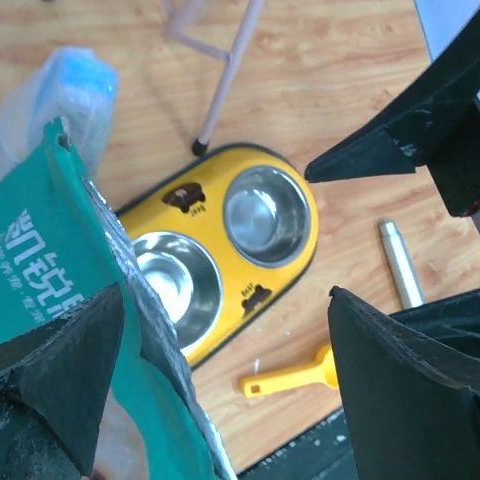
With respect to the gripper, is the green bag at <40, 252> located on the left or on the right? Left for the green bag at <40, 252>.
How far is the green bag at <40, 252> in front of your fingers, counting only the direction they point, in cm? 3.4 cm ahead.
